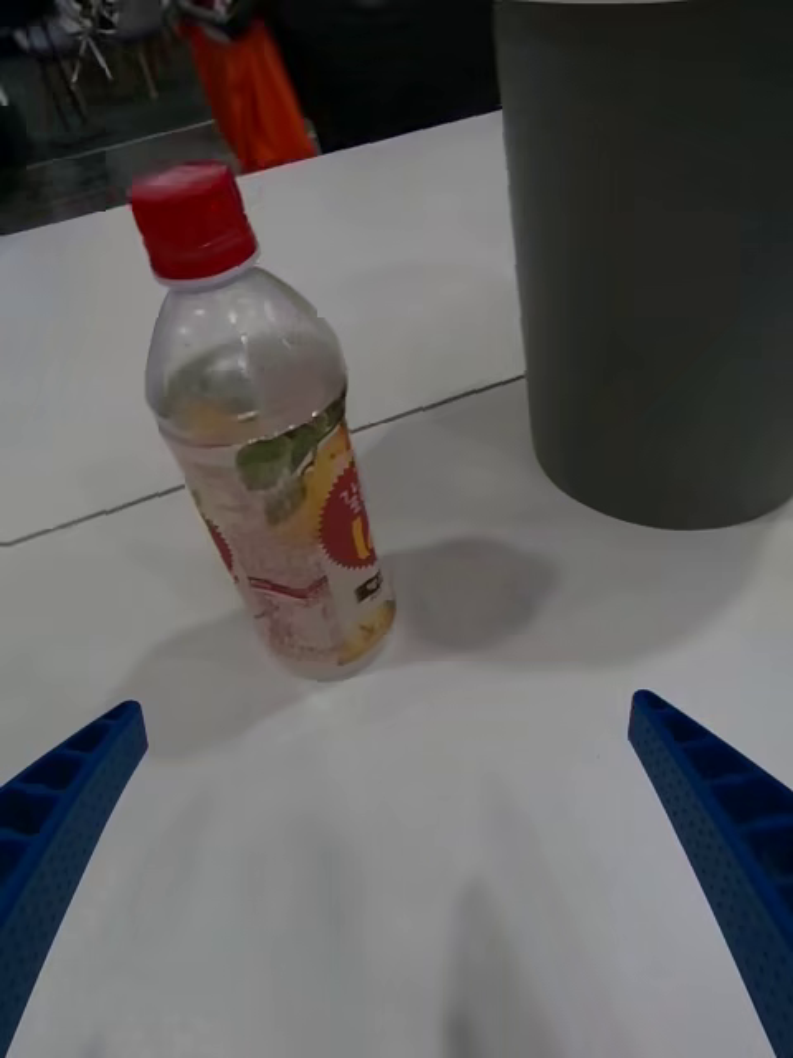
Let's figure out how wide the bottle seen at (251,399) is.
=> 2.5 inches
How far does the camera sit from the bottle seen at (251,399)?
=> 7.9 inches
